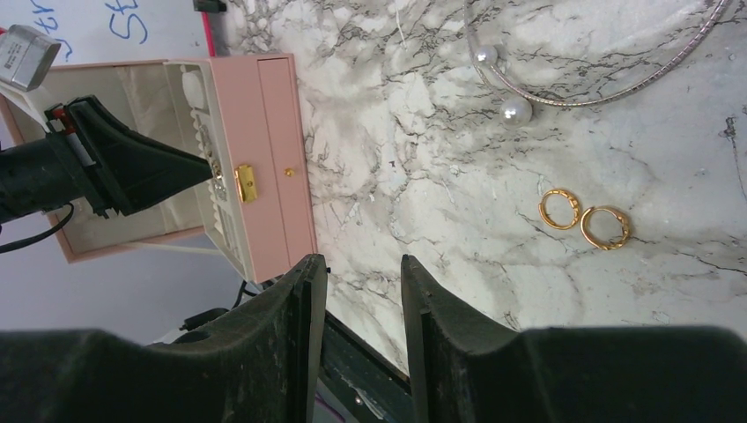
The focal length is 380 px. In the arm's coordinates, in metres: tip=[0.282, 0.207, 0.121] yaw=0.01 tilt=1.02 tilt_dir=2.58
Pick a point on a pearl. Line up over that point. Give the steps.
Pearl: at (514, 107)
Where the gripper would land: (525, 201)
Gap right in the picture ≈ -0.004 m
Gap up in the picture ≈ 0.050 m
Picture right, in the arm's axes = (cos(yaw), sin(yaw)) = (cos(0.01), sin(0.01)) = (1.000, 0.010)
Picture up, in the arm's axes = (-sin(yaw), cos(yaw)) = (-0.010, 1.000)
Move = gap right × picture right + gap up × picture up = -0.004 × (1.000, 0.010) + 0.050 × (-0.010, 1.000) = (-0.005, 0.050) m
New position = tip + move = (0.282, 0.207) + (-0.005, 0.050) = (0.277, 0.257) m
Distance to move = √((-0.005)² + 0.050²) = 0.050 m
Lined up already (within 0.02 m)? 0.050 ≥ 0.02, so no
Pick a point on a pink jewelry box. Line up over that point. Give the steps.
Pink jewelry box: at (234, 123)
Where the gripper would land: (525, 201)
Gap right in the picture ≈ -0.253 m
Gap up in the picture ≈ 0.019 m
Picture right, in the arm's axes = (cos(yaw), sin(yaw)) = (cos(0.01), sin(0.01)) = (1.000, 0.010)
Picture up, in the arm's axes = (-sin(yaw), cos(yaw)) = (-0.010, 1.000)
Move = gap right × picture right + gap up × picture up = -0.253 × (1.000, 0.010) + 0.019 × (-0.010, 1.000) = (-0.253, 0.016) m
New position = tip + move = (0.282, 0.207) + (-0.253, 0.016) = (0.029, 0.223) m
Distance to move = √((-0.253)² + 0.016²) = 0.254 m
Lined up already (within 0.02 m)? 0.254 ≥ 0.02, so no
